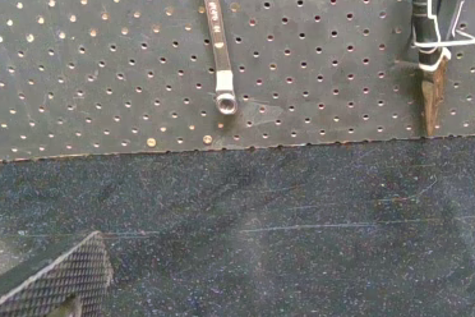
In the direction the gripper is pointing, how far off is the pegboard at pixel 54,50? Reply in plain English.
The fingertips would draw level with the pegboard at pixel 54,50 after a forward move of 0.238 meters.
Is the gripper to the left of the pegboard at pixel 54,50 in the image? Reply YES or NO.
NO.
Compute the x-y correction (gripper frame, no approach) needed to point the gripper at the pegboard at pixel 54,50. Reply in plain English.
Aligning the claw with the pegboard at pixel 54,50 in gripper coordinates takes 0.215 meters left and 0.040 meters down.
